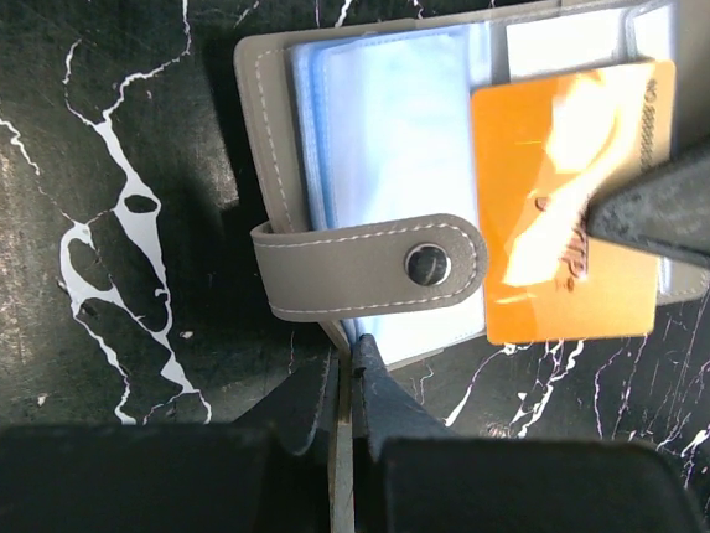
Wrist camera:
The depth at pixel (630, 396) is 22.9 centimeters.
Pixel (699, 247) has a depth from the camera of 14.0 centimeters.
The distance from the camera to pixel (642, 224) is 14.1 centimeters.
